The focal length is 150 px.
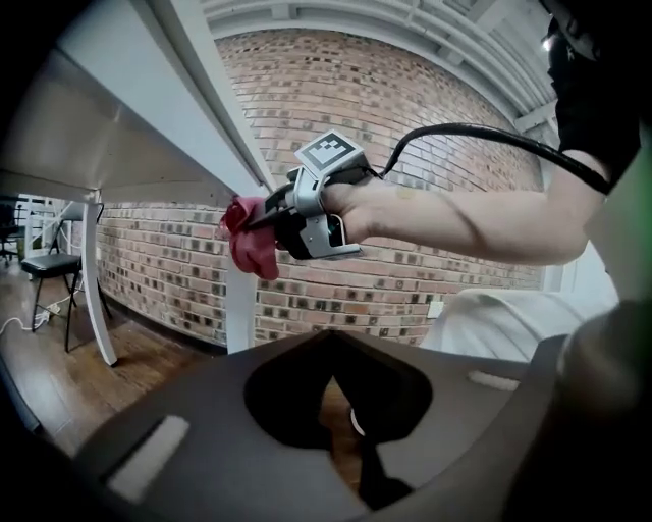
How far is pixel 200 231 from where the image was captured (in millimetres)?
557

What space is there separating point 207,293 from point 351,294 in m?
0.647

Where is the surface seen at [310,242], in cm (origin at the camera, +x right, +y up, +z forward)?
(-2.3, 1.7, 18.7)

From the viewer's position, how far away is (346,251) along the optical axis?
0.560ft

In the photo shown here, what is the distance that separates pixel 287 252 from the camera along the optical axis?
601 mm

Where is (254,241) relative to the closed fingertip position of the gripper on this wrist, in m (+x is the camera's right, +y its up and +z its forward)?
(-0.118, 0.075, 0.104)

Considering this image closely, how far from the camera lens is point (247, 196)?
21.1 cm

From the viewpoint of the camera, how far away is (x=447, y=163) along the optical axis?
650 mm

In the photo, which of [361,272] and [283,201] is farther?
[361,272]

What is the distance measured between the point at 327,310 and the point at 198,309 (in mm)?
613

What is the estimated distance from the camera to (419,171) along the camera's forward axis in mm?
635

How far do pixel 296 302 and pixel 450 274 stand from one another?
792 millimetres

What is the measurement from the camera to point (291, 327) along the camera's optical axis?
0.624 m

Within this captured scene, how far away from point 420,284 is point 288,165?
0.804m

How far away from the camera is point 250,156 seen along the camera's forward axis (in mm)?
167

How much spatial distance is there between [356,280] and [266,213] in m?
0.510

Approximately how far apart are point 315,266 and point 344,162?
485 millimetres

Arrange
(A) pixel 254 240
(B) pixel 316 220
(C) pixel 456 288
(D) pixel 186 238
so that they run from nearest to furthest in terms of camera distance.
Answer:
(B) pixel 316 220
(A) pixel 254 240
(D) pixel 186 238
(C) pixel 456 288

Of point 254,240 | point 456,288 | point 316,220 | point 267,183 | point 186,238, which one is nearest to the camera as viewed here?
point 316,220

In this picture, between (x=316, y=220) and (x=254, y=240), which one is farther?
(x=254, y=240)

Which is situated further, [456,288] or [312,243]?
[456,288]

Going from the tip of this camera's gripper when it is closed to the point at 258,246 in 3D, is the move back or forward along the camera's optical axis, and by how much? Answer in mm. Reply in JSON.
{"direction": "forward", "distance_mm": 106}

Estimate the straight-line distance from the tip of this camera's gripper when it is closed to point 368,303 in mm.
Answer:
587

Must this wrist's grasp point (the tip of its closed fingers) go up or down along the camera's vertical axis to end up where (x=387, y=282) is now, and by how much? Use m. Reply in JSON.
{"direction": "down", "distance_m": 0.067}

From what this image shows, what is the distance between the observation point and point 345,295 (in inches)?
25.14

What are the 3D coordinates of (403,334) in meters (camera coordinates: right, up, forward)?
(0.379, -0.401, 0.686)

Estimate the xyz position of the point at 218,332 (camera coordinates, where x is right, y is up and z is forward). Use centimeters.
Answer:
(-52.2, -36.4, 59.1)
